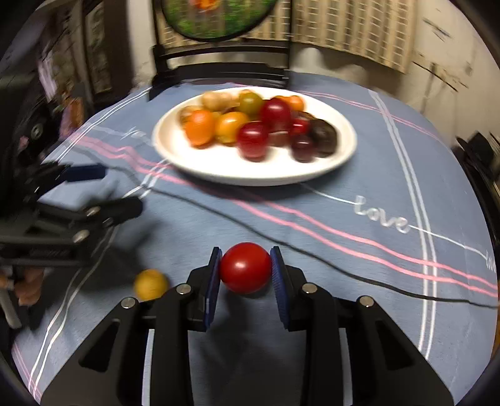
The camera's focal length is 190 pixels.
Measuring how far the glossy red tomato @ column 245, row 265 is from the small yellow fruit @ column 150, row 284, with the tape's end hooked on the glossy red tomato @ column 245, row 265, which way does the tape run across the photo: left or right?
Left

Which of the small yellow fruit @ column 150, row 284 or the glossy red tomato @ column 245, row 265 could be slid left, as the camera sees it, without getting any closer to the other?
The small yellow fruit

